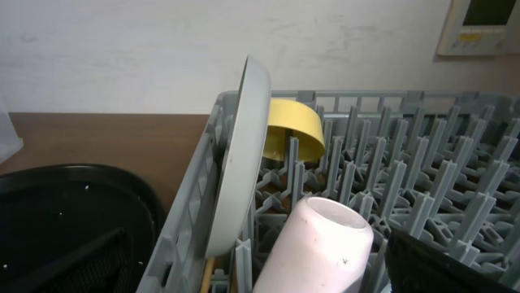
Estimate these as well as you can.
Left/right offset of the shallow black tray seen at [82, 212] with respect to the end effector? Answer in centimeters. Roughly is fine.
It's 24cm left.
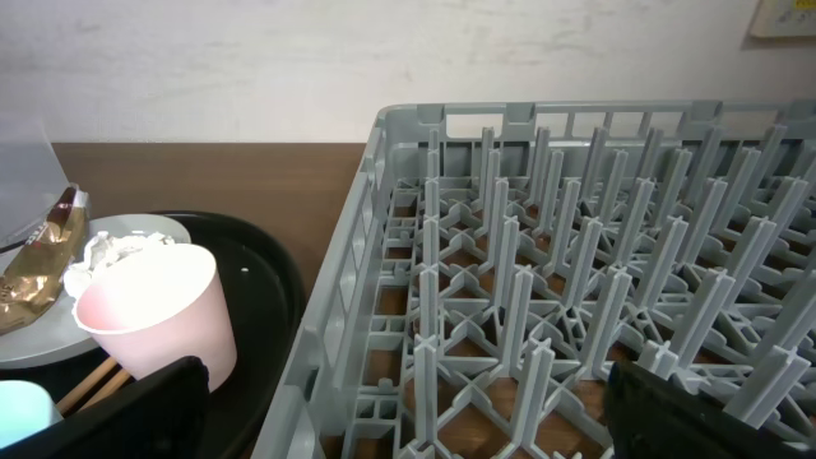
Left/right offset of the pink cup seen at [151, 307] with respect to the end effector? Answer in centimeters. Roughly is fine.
It's 17cm left.
